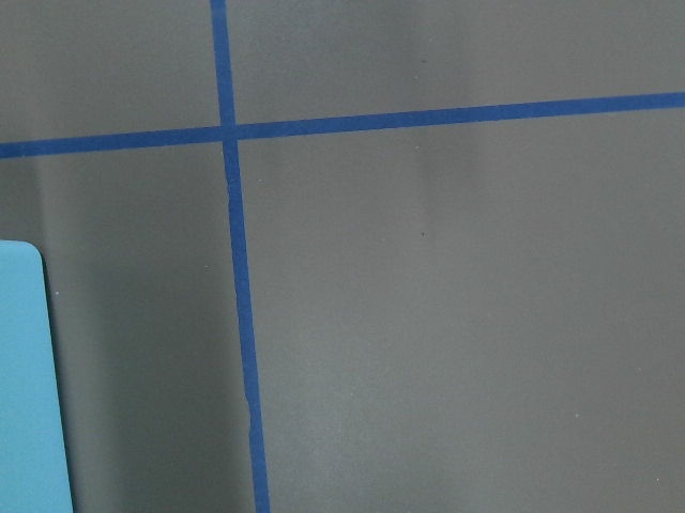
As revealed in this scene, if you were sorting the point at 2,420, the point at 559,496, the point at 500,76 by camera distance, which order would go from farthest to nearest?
the point at 559,496 > the point at 500,76 > the point at 2,420

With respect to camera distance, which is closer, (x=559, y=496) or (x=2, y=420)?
(x=2, y=420)

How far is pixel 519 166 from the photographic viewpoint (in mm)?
326

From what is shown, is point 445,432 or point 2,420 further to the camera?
point 445,432

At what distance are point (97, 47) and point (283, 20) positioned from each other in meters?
0.119

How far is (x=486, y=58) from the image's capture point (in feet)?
1.048

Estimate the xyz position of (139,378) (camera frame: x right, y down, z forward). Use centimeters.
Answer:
(-13.7, 8.4, 33.3)

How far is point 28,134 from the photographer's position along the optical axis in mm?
318

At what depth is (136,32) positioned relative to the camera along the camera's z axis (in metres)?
0.313

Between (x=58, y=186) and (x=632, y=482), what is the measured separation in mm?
442

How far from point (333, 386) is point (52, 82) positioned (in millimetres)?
269

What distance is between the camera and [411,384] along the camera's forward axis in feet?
1.106

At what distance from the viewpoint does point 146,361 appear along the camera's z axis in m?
0.332

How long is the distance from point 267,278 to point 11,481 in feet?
0.603

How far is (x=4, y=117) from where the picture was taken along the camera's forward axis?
31.6 centimetres

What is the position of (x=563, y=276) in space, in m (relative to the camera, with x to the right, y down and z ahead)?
(0.149, 0.015, 0.333)

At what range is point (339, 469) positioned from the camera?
13.46 inches

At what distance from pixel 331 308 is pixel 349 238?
0.048 metres

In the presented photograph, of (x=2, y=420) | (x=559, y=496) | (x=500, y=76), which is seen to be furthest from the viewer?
(x=559, y=496)

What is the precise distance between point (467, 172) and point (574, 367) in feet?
0.502

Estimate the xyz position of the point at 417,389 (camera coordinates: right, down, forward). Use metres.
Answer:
(0.051, 0.092, 0.338)

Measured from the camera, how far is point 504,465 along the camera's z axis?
1.129ft
